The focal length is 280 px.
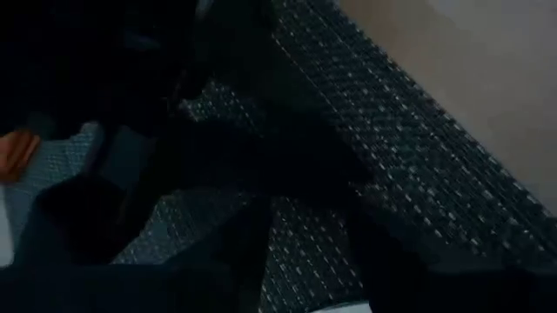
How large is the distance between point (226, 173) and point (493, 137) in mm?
104

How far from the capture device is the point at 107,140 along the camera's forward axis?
0.101 m

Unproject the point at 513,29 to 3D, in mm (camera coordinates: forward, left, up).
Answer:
(107, -90, 49)

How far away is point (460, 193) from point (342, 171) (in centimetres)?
4.9

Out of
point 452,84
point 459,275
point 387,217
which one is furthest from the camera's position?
point 452,84

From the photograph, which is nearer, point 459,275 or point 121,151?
point 459,275

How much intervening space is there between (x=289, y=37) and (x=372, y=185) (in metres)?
0.094

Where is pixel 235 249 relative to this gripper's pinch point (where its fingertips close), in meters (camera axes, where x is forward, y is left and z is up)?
(-0.046, 0.020, -0.002)

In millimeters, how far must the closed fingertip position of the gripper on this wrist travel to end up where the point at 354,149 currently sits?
40

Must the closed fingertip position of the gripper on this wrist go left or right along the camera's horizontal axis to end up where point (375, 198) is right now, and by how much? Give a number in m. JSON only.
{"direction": "right", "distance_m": 0.032}

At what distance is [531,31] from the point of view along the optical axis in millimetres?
104

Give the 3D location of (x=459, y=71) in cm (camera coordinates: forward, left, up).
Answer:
(11.4, -7.4, 3.5)

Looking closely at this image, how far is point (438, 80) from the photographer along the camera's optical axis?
118 mm

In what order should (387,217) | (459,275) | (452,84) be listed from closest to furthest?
(459,275) → (387,217) → (452,84)

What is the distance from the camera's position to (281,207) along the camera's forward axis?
0.140m

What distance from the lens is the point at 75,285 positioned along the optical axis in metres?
0.034

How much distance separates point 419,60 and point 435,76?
0.034ft

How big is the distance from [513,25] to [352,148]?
77 millimetres

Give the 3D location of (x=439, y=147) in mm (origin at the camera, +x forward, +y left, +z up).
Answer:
(120, -69, 4)

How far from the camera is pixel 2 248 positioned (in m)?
0.307

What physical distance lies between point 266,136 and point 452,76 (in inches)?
3.19

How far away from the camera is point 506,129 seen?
104 millimetres

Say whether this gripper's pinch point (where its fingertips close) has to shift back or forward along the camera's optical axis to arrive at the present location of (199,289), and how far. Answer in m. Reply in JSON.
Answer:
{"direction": "back", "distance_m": 0.073}

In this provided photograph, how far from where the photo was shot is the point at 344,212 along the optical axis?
0.416 ft

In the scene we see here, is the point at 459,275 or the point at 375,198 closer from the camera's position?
the point at 459,275

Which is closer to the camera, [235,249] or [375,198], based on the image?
[235,249]

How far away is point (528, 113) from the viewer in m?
0.101
